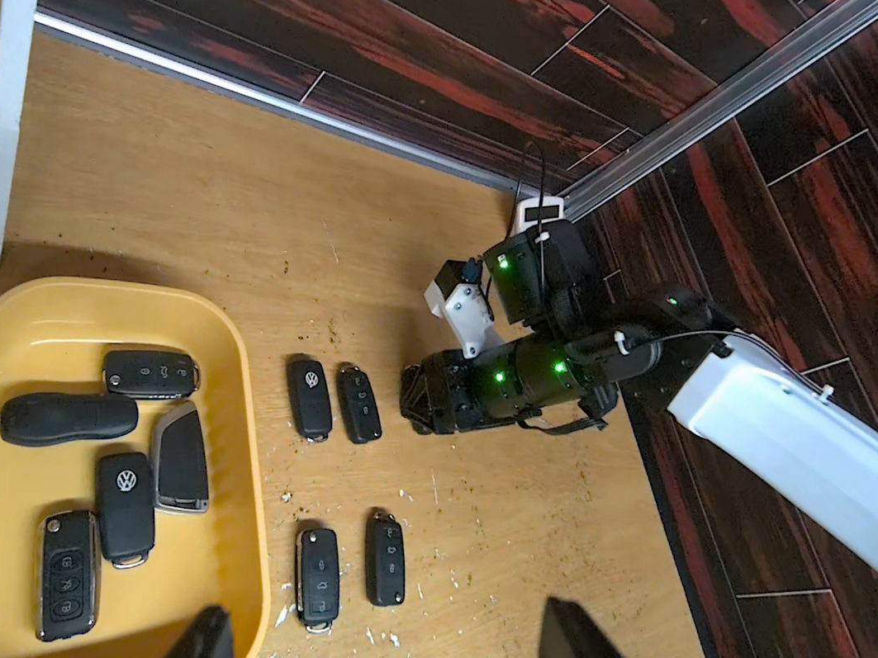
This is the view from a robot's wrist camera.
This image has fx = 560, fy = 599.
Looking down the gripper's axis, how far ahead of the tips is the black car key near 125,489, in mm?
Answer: 222 mm
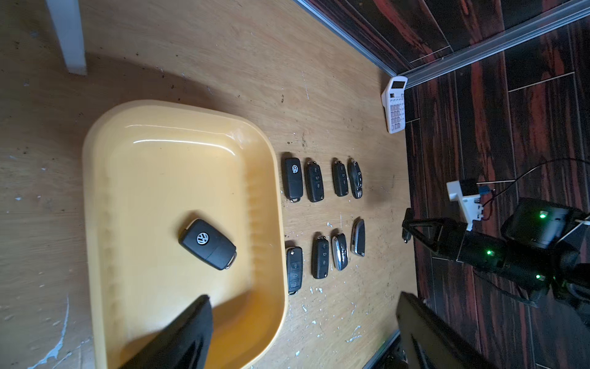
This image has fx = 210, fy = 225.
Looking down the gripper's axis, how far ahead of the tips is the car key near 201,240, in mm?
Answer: 120 mm
